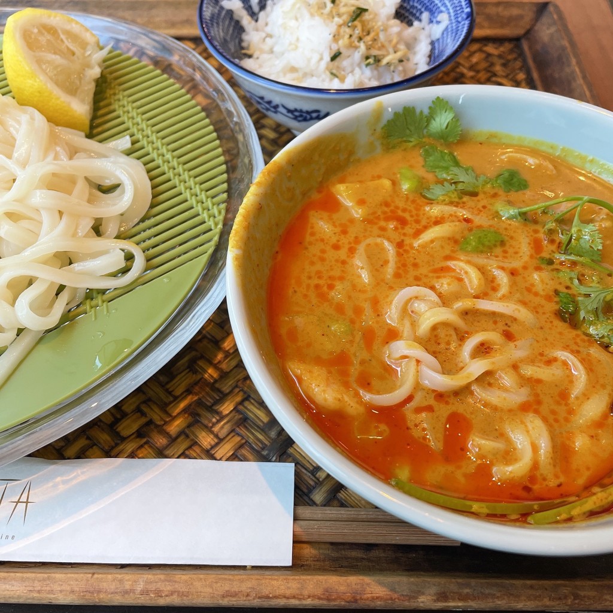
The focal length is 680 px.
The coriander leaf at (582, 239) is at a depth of 11.4 inches.
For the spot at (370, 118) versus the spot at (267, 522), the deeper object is the spot at (370, 118).
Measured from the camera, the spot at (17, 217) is 13.5 inches away.
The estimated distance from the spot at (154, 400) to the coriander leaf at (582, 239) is 7.9 inches.
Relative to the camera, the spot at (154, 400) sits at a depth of 11.9 inches.
